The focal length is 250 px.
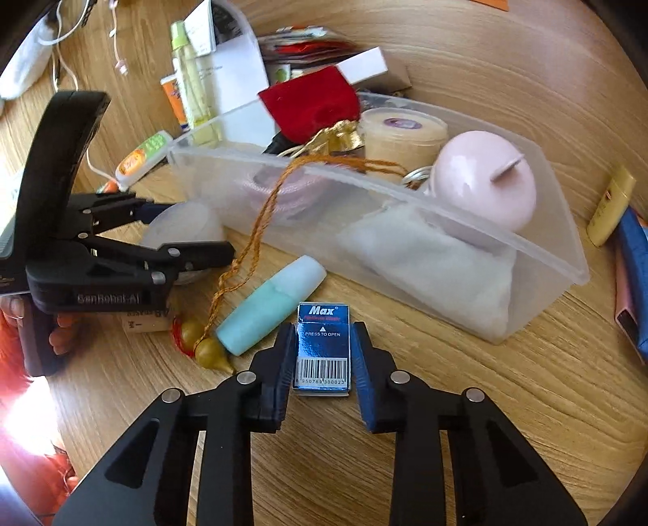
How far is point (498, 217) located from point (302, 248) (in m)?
0.115

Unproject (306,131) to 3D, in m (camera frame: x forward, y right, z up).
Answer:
(0.167, -0.010, 0.103)

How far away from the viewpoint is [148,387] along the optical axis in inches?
4.46

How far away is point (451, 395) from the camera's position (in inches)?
2.65

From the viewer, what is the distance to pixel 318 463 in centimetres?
8.9

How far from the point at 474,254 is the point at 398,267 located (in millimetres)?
41

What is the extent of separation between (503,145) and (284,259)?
0.155 meters

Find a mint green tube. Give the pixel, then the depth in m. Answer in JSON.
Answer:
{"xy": [270, 312], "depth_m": 0.130}

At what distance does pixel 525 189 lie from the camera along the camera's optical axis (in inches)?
3.41

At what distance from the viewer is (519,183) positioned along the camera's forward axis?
87 mm

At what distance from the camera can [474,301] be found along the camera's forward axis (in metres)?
0.104

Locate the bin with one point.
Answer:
(546, 263)

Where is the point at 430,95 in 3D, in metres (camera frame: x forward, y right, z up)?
(0.231, 0.135, 0.213)

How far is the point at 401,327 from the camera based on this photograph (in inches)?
5.14

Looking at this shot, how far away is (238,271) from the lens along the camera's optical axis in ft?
0.543

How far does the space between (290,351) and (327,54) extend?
0.299m

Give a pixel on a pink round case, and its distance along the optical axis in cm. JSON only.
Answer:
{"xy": [486, 183], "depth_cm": 9.5}

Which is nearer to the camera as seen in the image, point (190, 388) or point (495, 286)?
point (495, 286)

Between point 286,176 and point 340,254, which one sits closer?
point 286,176

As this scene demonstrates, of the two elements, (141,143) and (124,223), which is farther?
(141,143)
